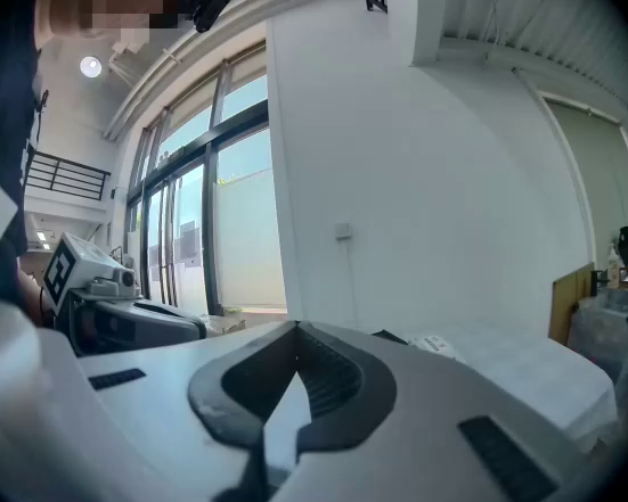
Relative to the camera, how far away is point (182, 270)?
1682 mm

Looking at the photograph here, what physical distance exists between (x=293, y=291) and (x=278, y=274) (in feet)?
1.357

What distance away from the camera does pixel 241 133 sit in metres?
1.538

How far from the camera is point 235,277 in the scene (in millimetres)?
1473

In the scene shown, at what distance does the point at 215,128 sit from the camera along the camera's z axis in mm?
1547

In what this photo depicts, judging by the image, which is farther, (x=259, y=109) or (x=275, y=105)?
(x=259, y=109)

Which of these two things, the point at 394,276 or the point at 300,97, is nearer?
the point at 394,276

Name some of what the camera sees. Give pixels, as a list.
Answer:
- point (299, 327)

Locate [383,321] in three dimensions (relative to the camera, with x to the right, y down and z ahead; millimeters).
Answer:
(366, 371, 848)

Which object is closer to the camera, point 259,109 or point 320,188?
point 320,188

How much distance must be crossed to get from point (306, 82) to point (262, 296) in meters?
1.792

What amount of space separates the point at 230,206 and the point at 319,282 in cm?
118.1

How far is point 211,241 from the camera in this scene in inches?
60.50

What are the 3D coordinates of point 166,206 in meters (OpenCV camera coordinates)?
(-1.981, -0.587, 1.821)

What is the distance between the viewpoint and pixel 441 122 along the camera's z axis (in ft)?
2.497

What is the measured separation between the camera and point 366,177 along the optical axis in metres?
0.893

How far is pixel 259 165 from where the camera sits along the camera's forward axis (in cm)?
147.9

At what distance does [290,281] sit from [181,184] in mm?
2044
